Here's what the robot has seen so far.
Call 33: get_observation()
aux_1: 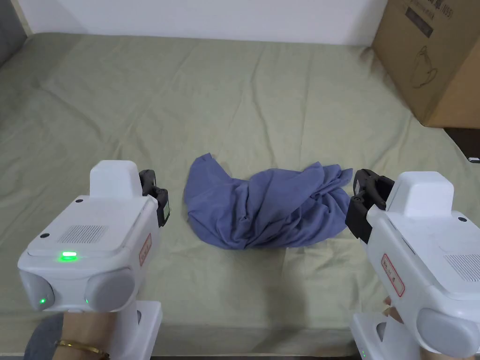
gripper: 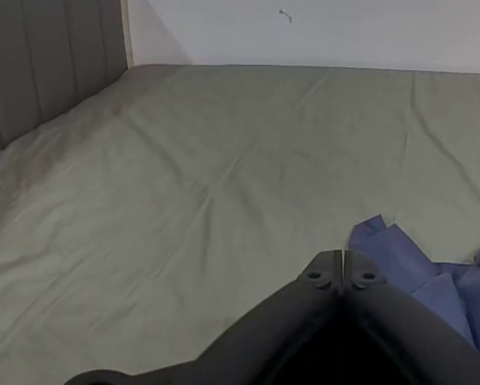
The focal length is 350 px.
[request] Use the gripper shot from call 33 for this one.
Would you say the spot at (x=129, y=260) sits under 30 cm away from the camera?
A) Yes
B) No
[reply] B)
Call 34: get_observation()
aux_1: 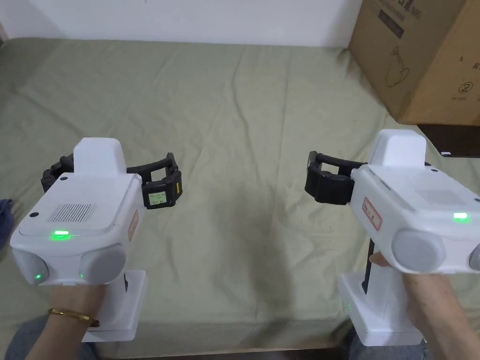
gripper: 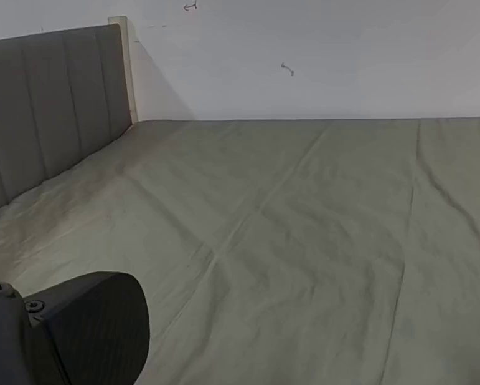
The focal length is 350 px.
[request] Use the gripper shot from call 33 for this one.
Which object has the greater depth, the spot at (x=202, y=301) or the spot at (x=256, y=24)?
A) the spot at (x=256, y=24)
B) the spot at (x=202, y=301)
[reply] A)
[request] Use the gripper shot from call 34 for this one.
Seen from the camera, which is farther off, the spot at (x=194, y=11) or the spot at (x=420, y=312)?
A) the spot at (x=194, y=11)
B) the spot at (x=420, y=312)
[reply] A)
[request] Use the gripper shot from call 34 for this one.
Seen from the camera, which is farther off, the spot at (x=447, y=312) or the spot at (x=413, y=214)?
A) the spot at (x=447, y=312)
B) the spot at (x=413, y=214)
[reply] B)
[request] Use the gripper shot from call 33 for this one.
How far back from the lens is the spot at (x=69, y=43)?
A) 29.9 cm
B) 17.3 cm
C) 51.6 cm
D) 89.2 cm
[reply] D)
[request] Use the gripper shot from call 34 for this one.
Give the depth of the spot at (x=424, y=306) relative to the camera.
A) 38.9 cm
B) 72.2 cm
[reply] A)
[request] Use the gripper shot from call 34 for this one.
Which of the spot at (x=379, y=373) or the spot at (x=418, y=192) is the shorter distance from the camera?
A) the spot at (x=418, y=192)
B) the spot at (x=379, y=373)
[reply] B)
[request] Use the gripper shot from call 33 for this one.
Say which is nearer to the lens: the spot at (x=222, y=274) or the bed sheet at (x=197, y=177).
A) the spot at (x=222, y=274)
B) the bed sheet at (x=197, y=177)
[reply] A)
